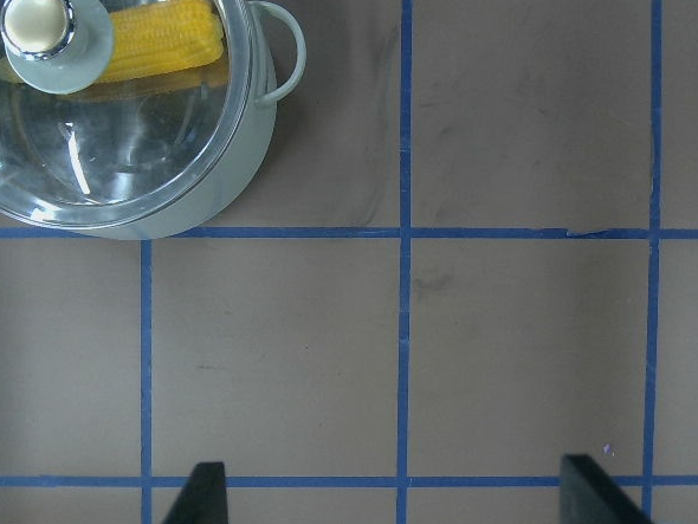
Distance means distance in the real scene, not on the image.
[request] Can you measure the spot at (69,6) to the spot at (626,502)?
[reply] around 357 mm
[request] Compared to the spot at (69,6), how much farther from the lens is the spot at (603,264)?
[reply] around 201 mm
[request] Pick the farther one: the spot at (505,79) or the spot at (596,466).
[reply] the spot at (505,79)
[request] How far from the spot at (596,466) is the spot at (505,79)?
[reply] around 443 mm
[request] In this picture, how far from the camera is the spot at (545,251)?
[reply] around 515 mm
[request] Tell me the distance from the viewpoint to the spot at (615,27).
[reply] around 509 mm
[request] depth of the spot at (626,502)
[reply] around 119 mm
